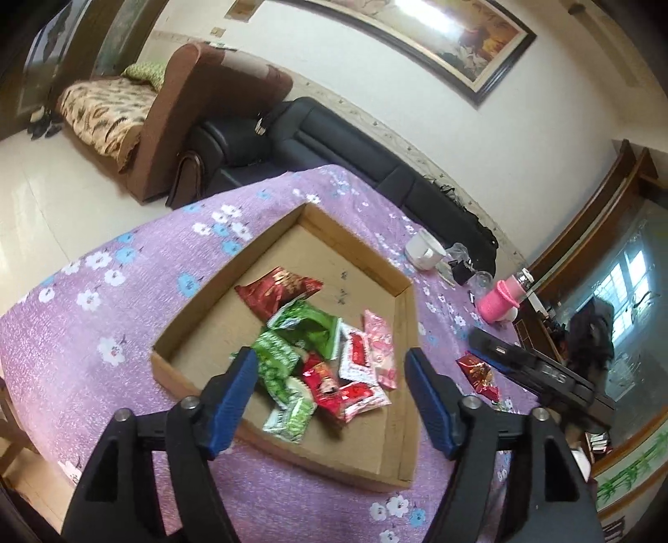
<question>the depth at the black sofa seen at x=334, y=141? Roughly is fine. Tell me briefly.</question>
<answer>141 cm or so.</answer>
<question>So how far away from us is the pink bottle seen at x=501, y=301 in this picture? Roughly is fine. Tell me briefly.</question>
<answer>Around 59 cm.</answer>
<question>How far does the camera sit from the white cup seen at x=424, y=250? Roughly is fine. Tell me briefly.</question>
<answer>Looks like 50 cm.</answer>
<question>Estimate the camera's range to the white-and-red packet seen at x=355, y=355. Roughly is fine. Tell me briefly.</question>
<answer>Looks like 23 cm.</answer>
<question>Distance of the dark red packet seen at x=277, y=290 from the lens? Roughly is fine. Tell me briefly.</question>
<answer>Close to 21 cm.</answer>
